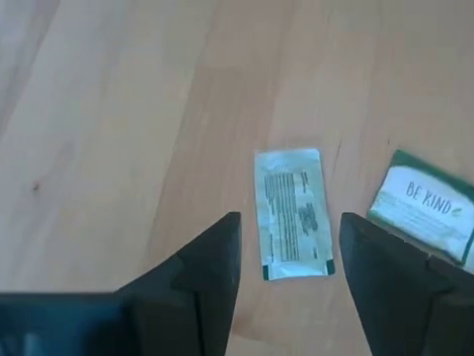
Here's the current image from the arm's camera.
From which side of the photo should a sideways-moving cover start so that the white packet at (291, 211) stays visible longer than the green-and-white packet at (429, 206), right or left? -> Right
Working right-to-left across the frame, which of the green-and-white packet at (429, 206) and the white packet at (291, 211) gets handled last, the white packet at (291, 211) or the green-and-white packet at (429, 206)? -> The white packet
